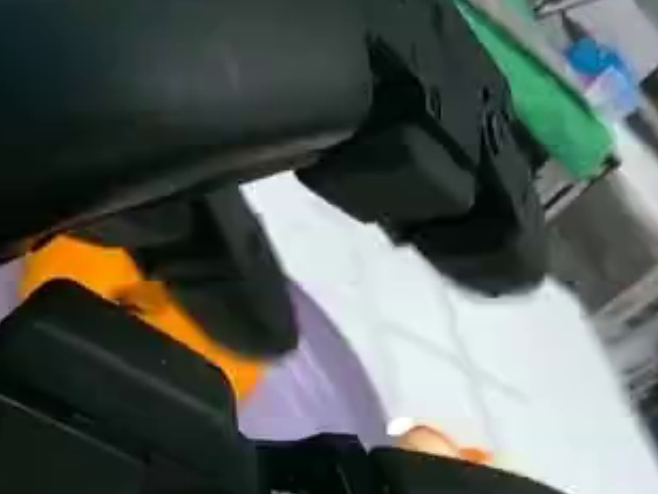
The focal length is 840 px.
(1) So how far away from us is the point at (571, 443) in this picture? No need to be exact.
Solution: 62 centimeters.
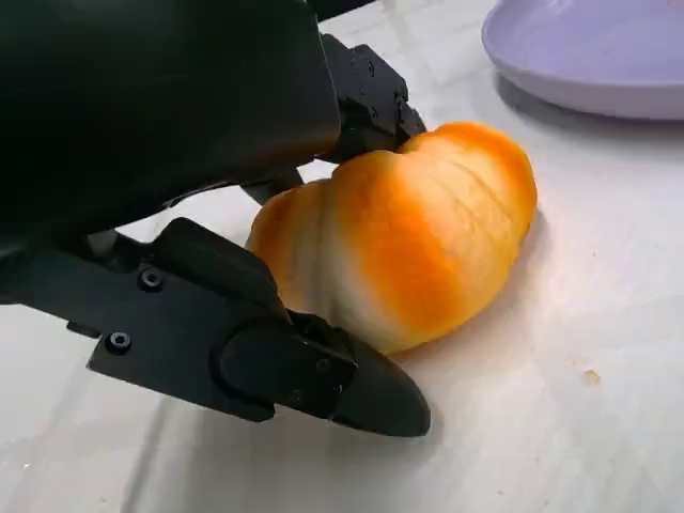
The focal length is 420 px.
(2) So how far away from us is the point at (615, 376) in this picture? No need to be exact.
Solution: 12 centimeters.
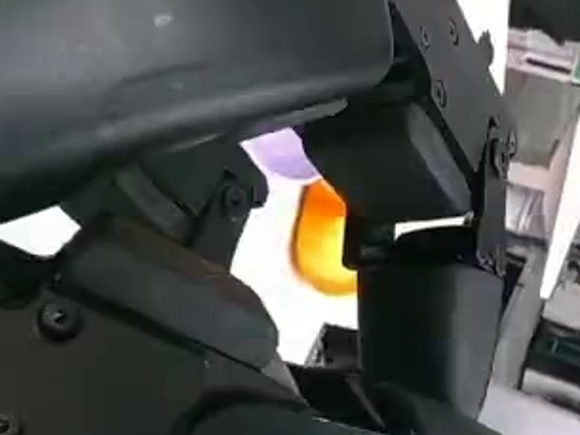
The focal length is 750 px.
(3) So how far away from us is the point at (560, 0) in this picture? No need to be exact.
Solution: 92 centimeters.
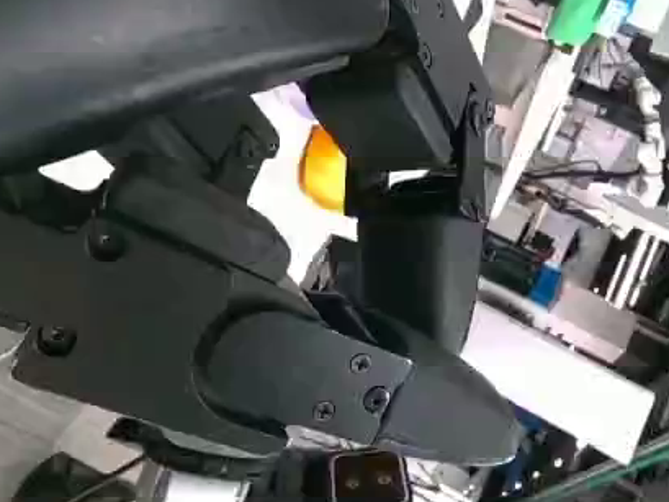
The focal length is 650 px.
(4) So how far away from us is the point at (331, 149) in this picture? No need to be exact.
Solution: 45 centimeters.
